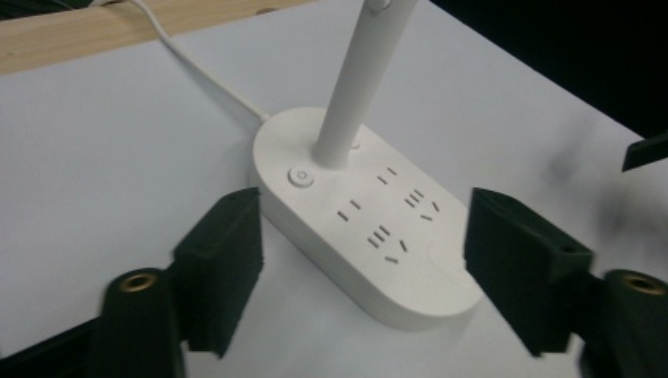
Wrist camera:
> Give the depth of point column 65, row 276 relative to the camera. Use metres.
It's about 0.175 metres away.
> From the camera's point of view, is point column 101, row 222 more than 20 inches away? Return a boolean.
false
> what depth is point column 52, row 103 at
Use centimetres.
The depth is 23.4 centimetres.
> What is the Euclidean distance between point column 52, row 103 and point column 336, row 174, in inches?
approx 8.0 inches
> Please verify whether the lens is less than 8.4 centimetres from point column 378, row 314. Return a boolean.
false
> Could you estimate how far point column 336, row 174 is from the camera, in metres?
0.225 metres from the camera.
